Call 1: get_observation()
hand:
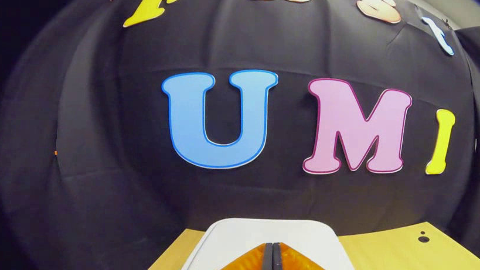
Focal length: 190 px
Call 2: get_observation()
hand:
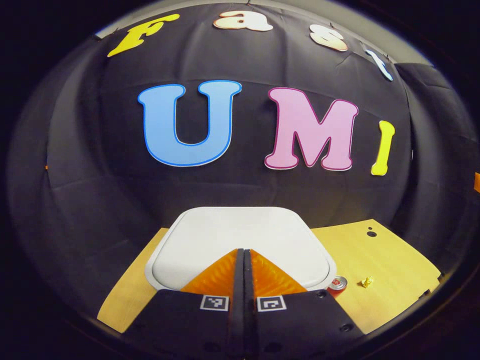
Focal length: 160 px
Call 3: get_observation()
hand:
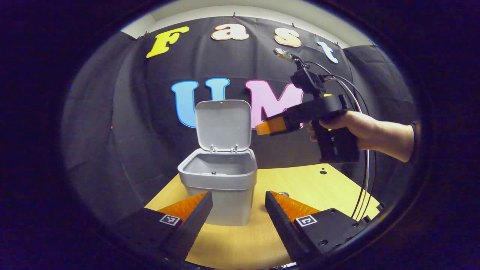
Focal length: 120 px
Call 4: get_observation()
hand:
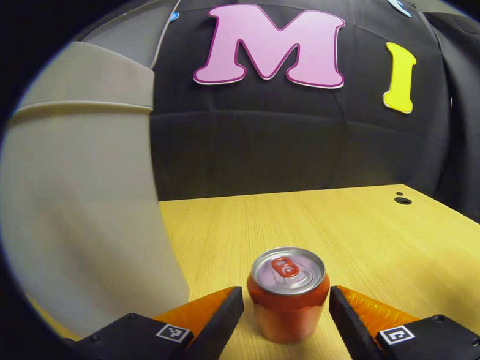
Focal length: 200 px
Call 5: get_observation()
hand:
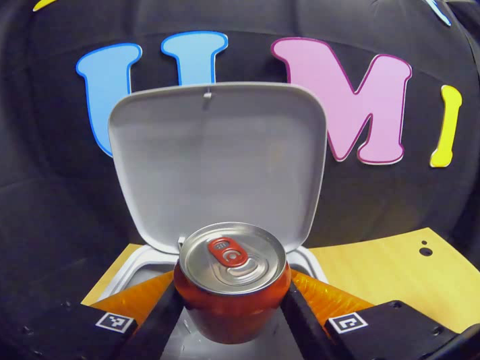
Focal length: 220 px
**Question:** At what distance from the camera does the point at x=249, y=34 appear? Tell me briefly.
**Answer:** 32.7 cm from the camera.

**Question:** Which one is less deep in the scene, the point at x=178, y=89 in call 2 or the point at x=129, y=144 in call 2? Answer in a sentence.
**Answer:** The point at x=178, y=89 in call 2 is the nearer one.

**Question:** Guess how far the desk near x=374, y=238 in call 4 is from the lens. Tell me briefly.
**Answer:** Maybe 29.1 cm.

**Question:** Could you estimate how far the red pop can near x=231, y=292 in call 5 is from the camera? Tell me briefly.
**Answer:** 8.7 cm, roughly.

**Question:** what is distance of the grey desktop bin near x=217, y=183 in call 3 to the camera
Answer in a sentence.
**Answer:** It's 26.0 cm away.

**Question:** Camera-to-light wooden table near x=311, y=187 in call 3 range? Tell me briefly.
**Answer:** 54.4 cm or so.

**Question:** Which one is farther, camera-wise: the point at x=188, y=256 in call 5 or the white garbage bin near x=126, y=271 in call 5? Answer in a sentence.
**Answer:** The white garbage bin near x=126, y=271 in call 5 lies farther out.

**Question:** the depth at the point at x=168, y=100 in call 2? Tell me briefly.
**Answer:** Estimated at 40.5 cm.

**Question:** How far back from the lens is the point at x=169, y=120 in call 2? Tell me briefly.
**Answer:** Close to 43.3 cm.

